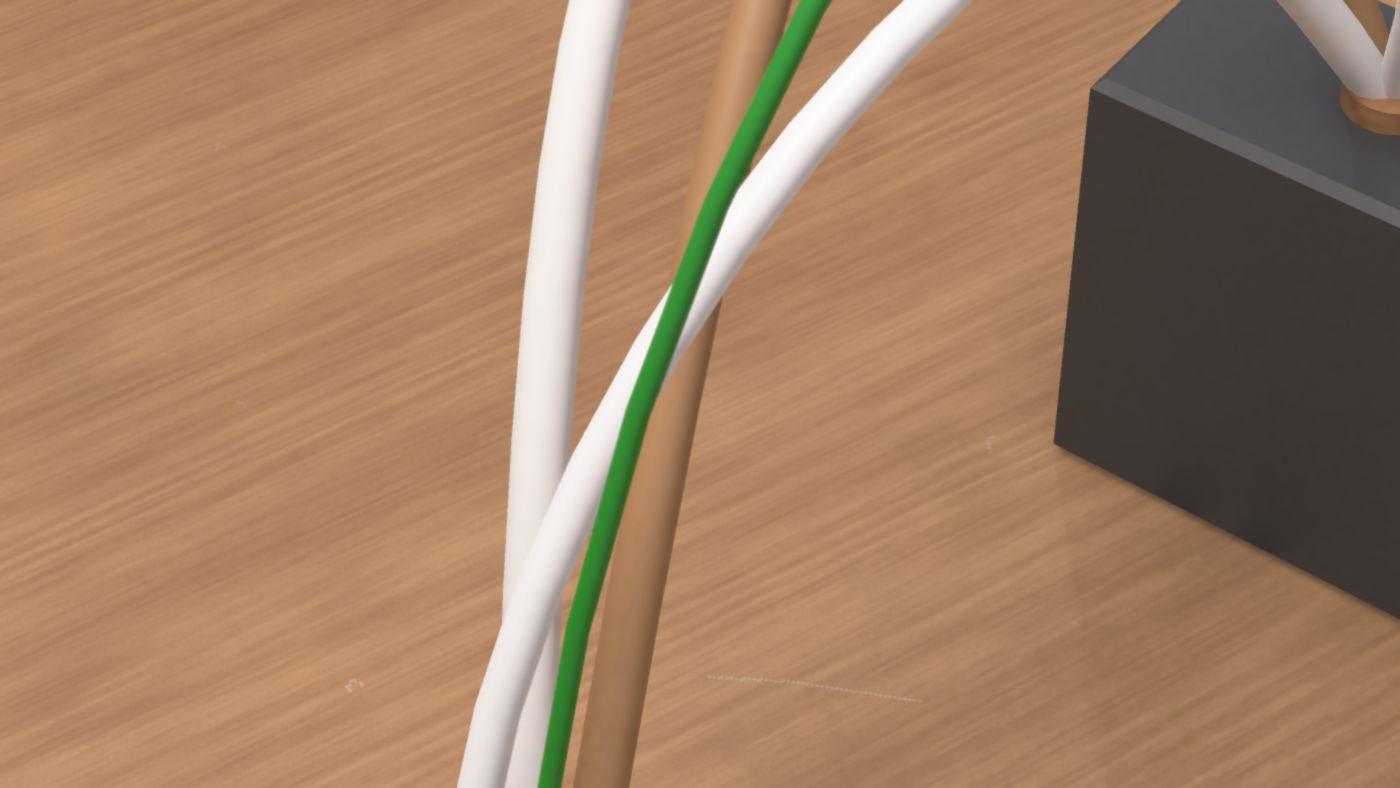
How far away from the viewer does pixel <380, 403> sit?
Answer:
71.5 cm
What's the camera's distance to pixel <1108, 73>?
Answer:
63.8 cm
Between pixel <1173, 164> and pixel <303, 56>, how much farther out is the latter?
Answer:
16.1 cm
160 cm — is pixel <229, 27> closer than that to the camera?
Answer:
yes
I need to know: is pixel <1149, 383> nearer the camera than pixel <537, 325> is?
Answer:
no
